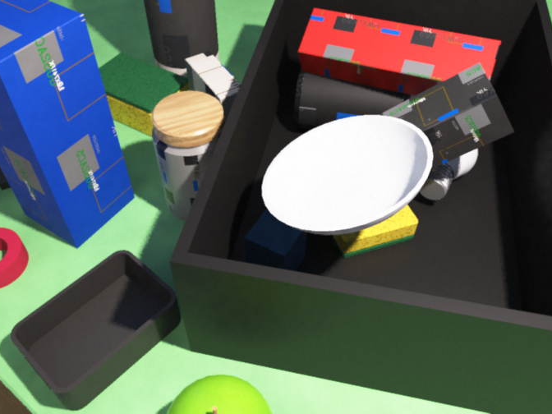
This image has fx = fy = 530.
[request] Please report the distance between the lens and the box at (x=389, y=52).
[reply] 48.2 cm
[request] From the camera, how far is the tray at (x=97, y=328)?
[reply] 42.0 cm
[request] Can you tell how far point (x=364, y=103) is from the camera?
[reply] 52.4 cm
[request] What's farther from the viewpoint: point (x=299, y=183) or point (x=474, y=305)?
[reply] Point (x=299, y=183)
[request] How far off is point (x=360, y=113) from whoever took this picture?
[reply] 52.9 cm
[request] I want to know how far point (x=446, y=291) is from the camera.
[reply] 44.8 cm
